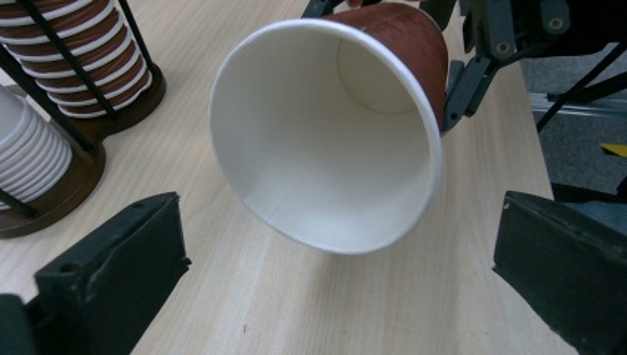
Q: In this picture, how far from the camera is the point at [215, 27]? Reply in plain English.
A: From the lens, the point at [215, 27] is about 38.7 centimetres away.
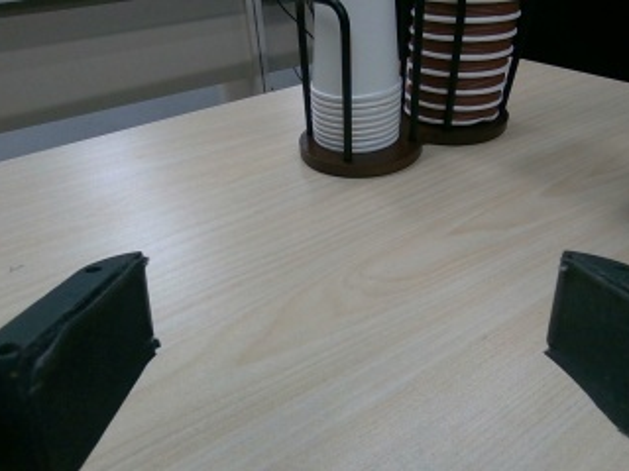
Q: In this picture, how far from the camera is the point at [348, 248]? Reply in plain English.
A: From the lens, the point at [348, 248] is about 26.9 centimetres away.
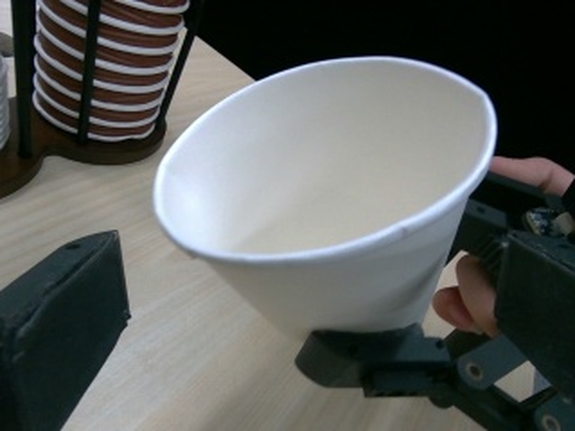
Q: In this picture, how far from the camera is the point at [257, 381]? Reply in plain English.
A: From the lens, the point at [257, 381] is about 21.4 centimetres away.
